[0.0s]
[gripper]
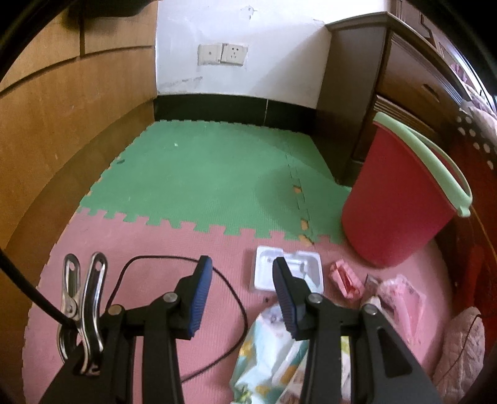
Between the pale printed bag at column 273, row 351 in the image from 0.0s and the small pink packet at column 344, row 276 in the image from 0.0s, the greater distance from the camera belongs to the small pink packet.
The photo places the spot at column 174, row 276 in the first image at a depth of 27.8 centimeters.
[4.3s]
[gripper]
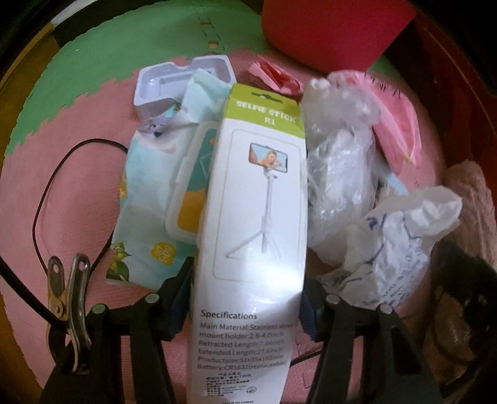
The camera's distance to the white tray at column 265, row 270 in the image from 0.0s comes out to 29.1 centimeters.
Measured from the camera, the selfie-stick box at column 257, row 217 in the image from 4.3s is 7.8 centimeters away.
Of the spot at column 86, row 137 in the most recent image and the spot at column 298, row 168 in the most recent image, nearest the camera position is the spot at column 298, row 168 in the most recent image.
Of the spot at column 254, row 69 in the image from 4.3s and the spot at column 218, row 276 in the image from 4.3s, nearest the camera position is the spot at column 218, row 276 in the image from 4.3s.
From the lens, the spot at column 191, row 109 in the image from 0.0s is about 69.2 centimeters away.
